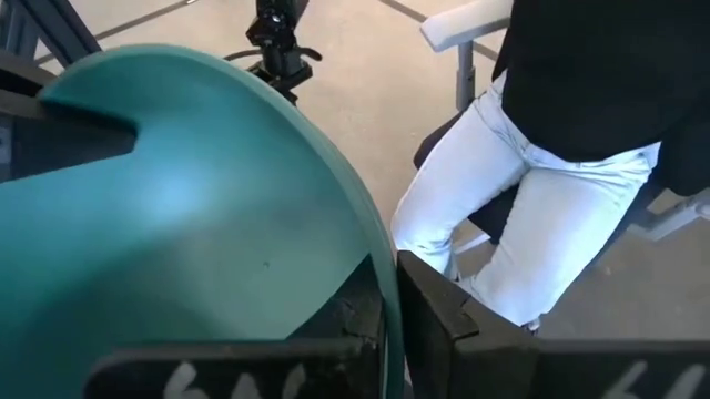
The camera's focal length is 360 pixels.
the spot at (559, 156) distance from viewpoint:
72 centimetres
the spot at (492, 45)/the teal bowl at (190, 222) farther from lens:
the spot at (492, 45)
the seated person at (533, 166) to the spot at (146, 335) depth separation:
65 centimetres
